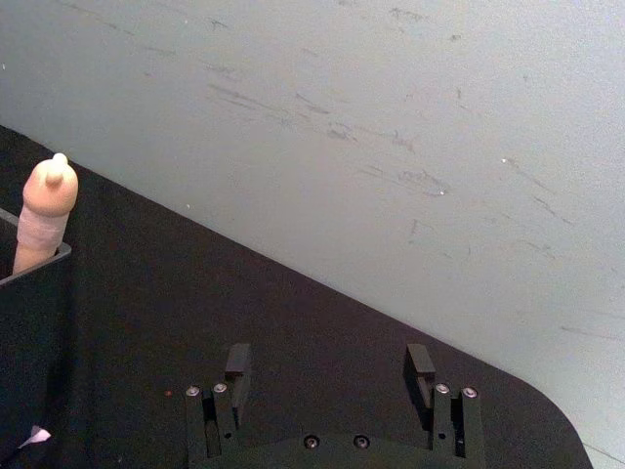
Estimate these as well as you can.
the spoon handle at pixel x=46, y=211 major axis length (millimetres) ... 46
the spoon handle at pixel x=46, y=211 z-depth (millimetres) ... 143
